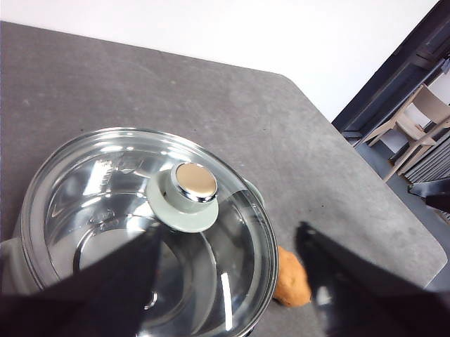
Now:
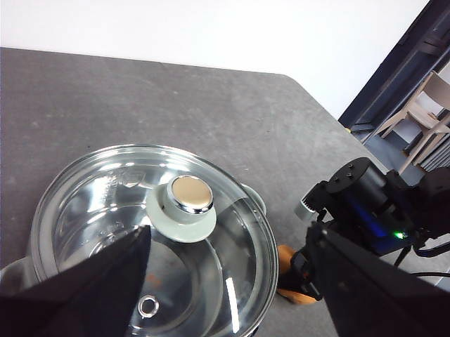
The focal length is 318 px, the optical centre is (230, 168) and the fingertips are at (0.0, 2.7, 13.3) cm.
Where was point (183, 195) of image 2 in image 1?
[187, 182]
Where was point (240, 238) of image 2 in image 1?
[236, 233]
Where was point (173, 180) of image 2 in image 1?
[177, 165]
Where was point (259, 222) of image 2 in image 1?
[258, 216]
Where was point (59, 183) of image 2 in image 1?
[53, 162]
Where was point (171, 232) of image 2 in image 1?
[172, 221]
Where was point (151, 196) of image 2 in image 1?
[152, 182]
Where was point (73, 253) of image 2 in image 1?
[62, 238]
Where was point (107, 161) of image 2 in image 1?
[107, 142]
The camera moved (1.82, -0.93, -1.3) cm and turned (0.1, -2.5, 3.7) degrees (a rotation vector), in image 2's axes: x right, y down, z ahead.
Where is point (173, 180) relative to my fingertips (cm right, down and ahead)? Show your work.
Match in image 1: (177, 165)
Lens distortion: small
Without the rotation = (177, 165) rotated by (-0.1, 2.5, -3.7) degrees = (191, 169)
Parallax in x = 191 - 173 = 18 px
Pixels from centre = 191 - 230 = -39 px
Depth = (focal length * move right - pixels from centre * move ahead) / parallax = (318 * 1.82 - (-39) * (-1.3)) / 18 = (578.76 - 50.7) / 18 = 528.06 / 18 = 29.3 cm
Right of the camera = (x - centre x) * depth / focal length = (173 - 230) * 29.3 / 318 = -5.3 cm
Down from the camera = (y - centre y) * depth / focal length = (180 - 168) * 29.3 / 318 = 1.1 cm
Offset = (right, down, depth) - fingertips = (-5.3, 1.1, 29.3) - (0.0, 2.7, 13.3) = (-5.3, -1.6, 16.0) cm
Between the fingers? no
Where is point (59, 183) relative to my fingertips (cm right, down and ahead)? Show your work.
Match in image 1: (53, 162)
Lens distortion: small
Without the rotation = (53, 162) rotated by (-0.1, 2.5, -3.7) degrees = (71, 173)
Parallax in x = 71 - 59 = 12 px
Pixels from centre = 71 - 230 = -159 px
Depth = (focal length * move right - pixels from centre * move ahead) / parallax = (318 * 1.82 - (-159) * (-1.3)) / 12 = (578.76 - 206.7) / 12 = 372.06 / 12 = 31.0 cm
Right of the camera ≈ -16.5 cm
Down from the camera ≈ 1.4 cm
Offset = (right, down, depth) - fingertips = (-16.5, 1.4, 31.0) - (0.0, 2.7, 13.3) = (-16.5, -1.3, 17.7) cm
Between the fingers? no
